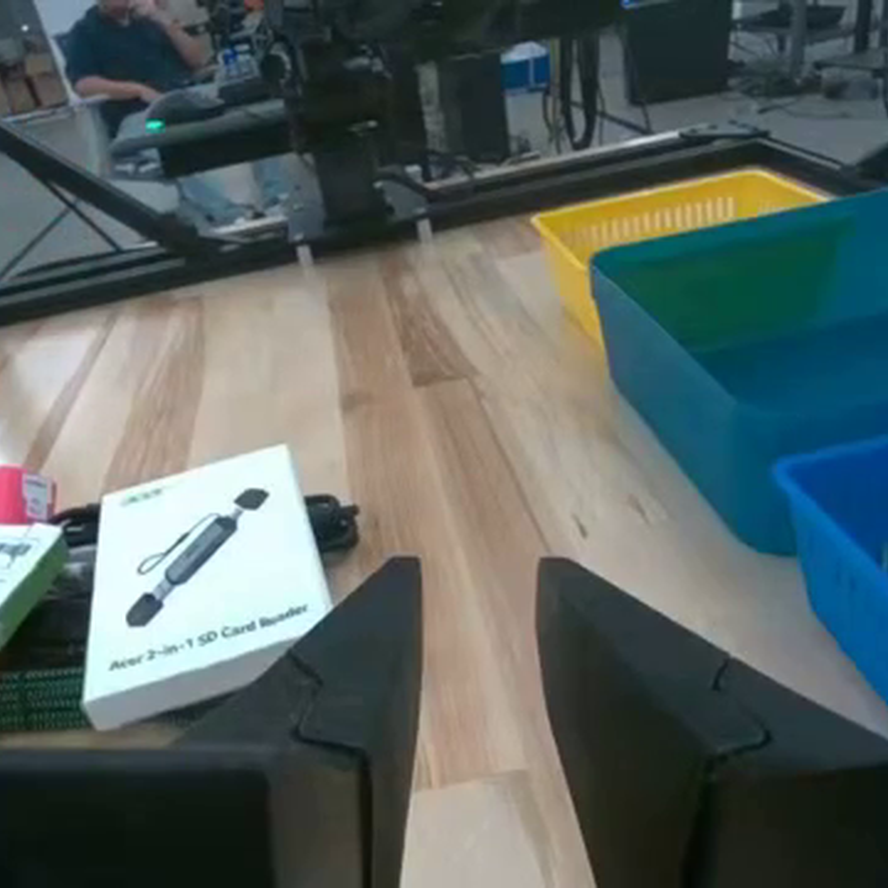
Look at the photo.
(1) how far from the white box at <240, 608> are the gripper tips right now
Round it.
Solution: 0.18 m
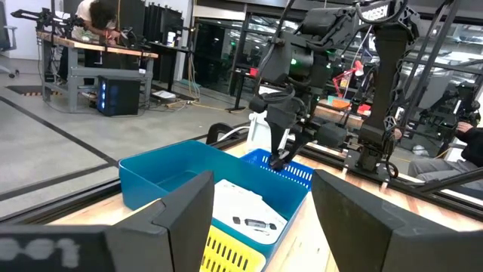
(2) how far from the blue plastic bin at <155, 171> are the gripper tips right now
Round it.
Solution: 0.36 m
